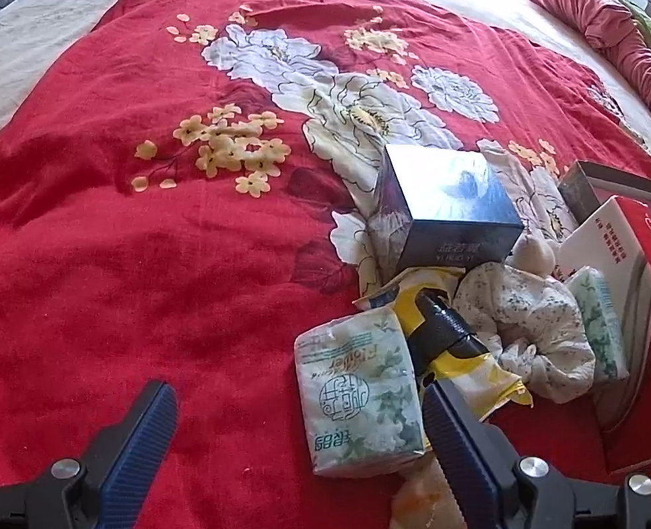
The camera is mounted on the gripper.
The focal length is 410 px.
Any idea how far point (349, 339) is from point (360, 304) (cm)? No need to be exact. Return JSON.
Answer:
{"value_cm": 5}
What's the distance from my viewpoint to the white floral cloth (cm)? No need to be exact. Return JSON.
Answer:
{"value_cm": 22}
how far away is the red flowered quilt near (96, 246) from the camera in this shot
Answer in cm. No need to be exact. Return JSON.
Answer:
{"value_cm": 21}
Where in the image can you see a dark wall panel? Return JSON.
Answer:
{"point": null}
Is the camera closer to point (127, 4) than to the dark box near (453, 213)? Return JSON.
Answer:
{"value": false}
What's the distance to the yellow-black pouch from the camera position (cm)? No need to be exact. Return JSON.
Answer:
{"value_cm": 19}
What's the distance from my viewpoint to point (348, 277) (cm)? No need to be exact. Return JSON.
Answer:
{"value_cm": 25}
